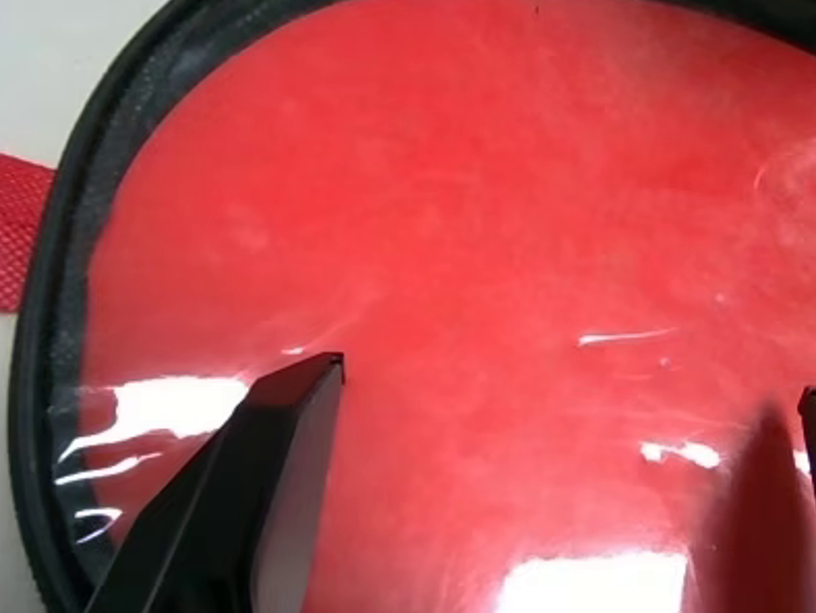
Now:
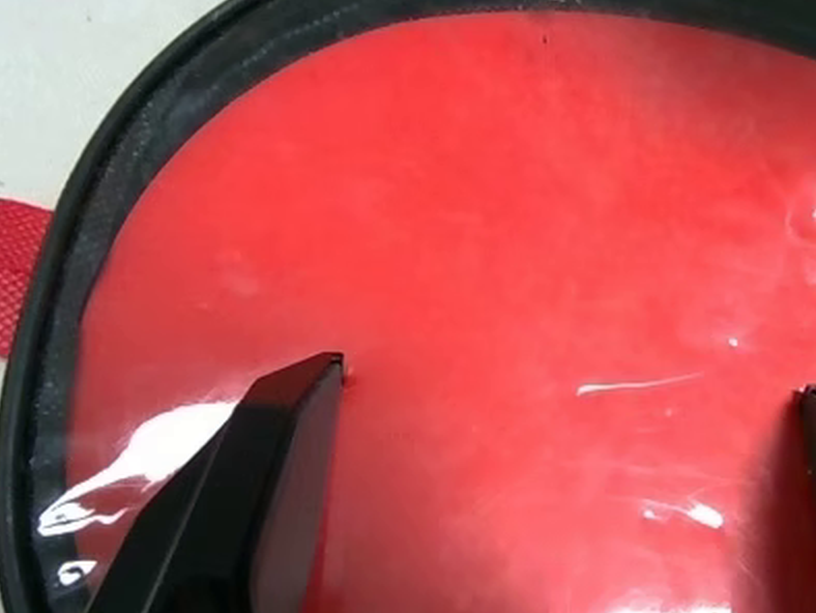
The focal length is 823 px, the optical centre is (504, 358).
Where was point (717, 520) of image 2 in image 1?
[711, 460]
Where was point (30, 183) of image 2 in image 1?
[16, 137]
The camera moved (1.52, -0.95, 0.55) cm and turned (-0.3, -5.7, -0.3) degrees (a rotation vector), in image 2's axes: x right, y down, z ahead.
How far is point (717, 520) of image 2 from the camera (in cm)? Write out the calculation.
Match in image 1: (711, 460)
Lens distortion: small
With the camera's turn undone = (711, 460) rotated by (0.3, 5.7, 0.3) degrees = (800, 460)
Disparity in x = 800 − 717 = 83 px
Pixels from centre = 800 − 504 = 296 px
Depth = (focal length × move right − pixels from centre × move ahead) / disparity = (823 × 1.52 − 296 × 0.55) / 83 = (1250.96 − 162.8) / 83 = 1088.16 / 83 = 13.1 cm
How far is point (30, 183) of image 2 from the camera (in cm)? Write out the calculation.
Match in image 1: (16, 137)
Lens distortion: small
With the camera's turn undone = (16, 137) rotated by (0.3, 5.7, 0.3) degrees = (121, 142)
Disparity in x = 121 − 30 = 91 px
Pixels from centre = 121 − 504 = -383 px
Depth = (focal length × move right − pixels from centre × move ahead) / disparity = (823 × 1.52 − (-383) × 0.55) / 91 = (1250.96 − (-210.65)) / 91 = 1461.61 / 91 = 16.1 cm
